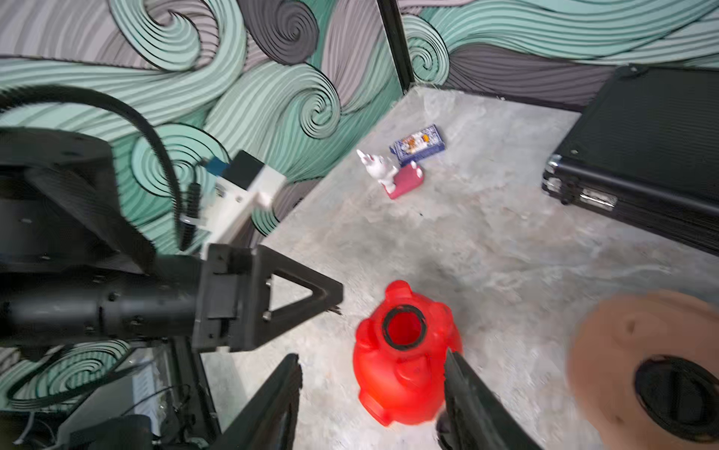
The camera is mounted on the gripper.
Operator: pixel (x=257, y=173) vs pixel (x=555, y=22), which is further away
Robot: Pixel (x=555, y=22)
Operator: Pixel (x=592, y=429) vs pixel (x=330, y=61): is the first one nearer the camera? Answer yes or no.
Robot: Yes
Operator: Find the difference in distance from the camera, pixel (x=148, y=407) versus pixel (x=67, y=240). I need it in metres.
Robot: 0.278 m
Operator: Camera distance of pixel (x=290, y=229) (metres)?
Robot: 0.531 m
